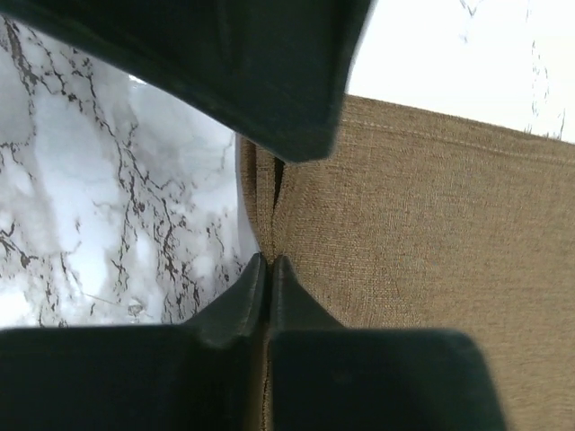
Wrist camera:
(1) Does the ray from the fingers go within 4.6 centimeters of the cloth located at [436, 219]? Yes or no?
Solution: No
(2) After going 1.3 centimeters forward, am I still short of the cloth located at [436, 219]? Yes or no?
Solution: Yes
